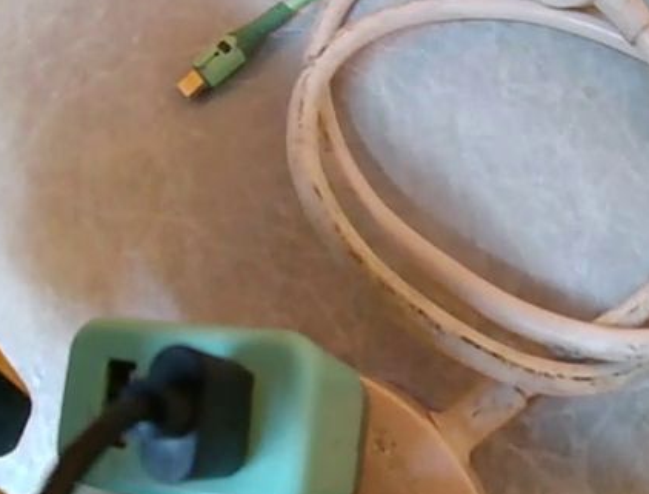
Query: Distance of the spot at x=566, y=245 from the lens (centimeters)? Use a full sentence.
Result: In camera coordinates, the spot at x=566, y=245 has a depth of 15.2 centimeters.
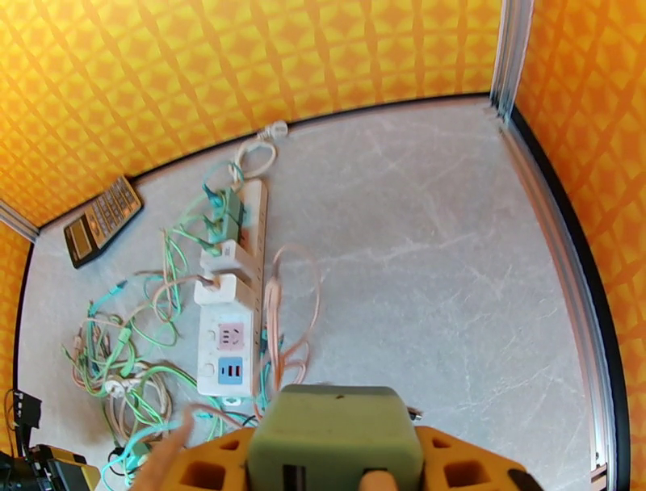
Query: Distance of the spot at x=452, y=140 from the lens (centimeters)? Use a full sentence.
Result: In camera coordinates, the spot at x=452, y=140 has a depth of 48.9 centimeters.
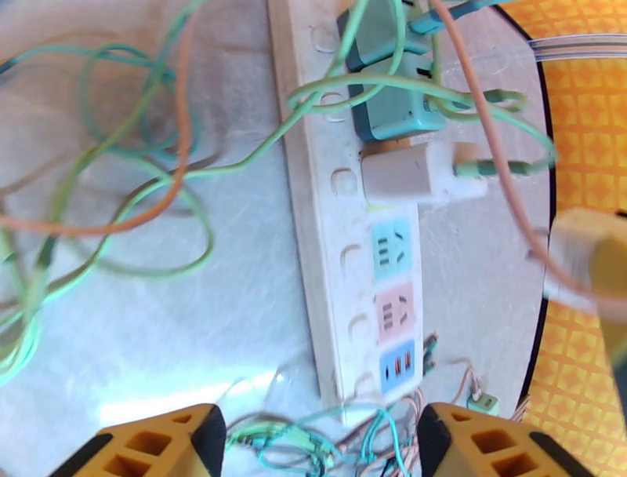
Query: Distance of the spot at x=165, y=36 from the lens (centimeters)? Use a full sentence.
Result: In camera coordinates, the spot at x=165, y=36 has a depth of 13.6 centimeters.
